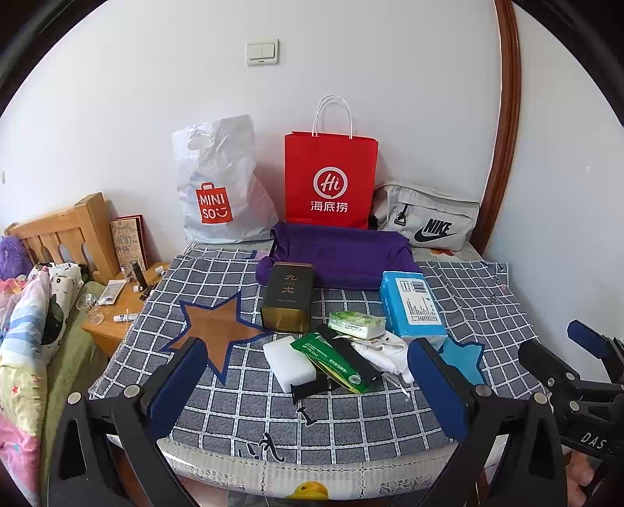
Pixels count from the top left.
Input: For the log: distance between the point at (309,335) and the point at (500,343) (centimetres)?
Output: Around 41 cm, point to point.
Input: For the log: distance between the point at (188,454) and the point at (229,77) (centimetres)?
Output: Around 83 cm, point to point.
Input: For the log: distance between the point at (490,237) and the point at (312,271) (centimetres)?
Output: Around 75 cm, point to point.
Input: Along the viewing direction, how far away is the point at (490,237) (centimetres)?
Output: It's 71 cm away.
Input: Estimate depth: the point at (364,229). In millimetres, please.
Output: The camera is 632 mm from the point at (364,229).
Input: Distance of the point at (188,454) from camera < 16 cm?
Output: no
